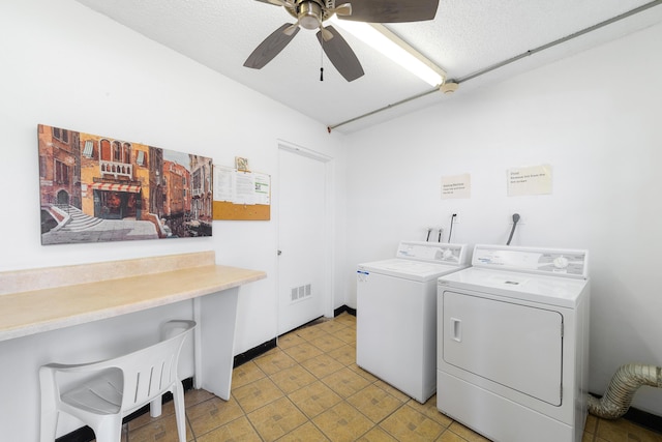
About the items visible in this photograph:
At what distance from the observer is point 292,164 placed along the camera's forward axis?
9.92 feet

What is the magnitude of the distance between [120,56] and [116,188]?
89cm

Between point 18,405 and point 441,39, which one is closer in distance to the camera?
point 18,405

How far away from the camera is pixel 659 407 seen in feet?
5.41

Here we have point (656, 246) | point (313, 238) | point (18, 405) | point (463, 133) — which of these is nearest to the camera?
point (18, 405)

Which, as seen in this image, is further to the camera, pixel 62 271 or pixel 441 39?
pixel 441 39

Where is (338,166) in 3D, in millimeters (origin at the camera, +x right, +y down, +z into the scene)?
(110, -779, 3590)

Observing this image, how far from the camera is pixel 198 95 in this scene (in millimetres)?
2072

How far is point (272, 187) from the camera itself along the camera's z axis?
269 cm

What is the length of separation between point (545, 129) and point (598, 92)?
358mm

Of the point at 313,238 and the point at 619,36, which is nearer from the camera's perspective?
the point at 619,36

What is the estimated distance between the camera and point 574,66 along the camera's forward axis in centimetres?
195

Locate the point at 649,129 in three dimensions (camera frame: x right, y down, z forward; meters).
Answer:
(2.14, -0.61, 1.70)

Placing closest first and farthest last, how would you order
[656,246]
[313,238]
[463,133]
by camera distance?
[656,246] → [463,133] → [313,238]

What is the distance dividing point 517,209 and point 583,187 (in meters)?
0.44

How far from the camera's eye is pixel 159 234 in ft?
5.97

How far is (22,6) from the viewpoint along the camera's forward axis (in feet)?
4.41

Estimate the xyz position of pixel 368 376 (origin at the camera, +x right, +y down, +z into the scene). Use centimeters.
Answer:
(33, 136, 221)

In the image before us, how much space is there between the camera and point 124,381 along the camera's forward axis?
1.12 metres

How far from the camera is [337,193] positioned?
3.57 m

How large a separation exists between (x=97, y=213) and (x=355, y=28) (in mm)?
1933

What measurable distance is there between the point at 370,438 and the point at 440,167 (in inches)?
95.4

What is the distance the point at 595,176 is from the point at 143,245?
330 centimetres
